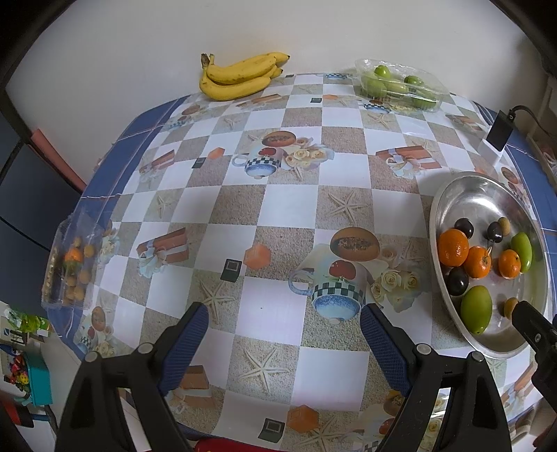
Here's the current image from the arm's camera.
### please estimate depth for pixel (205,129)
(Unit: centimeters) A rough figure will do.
35cm

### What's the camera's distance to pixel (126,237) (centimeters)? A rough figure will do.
28cm

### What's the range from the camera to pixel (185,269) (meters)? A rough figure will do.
0.23m

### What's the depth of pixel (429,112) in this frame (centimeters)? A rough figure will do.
28cm

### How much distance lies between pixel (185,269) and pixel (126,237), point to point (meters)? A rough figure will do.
0.15m

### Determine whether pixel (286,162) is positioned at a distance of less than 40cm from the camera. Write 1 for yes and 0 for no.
1

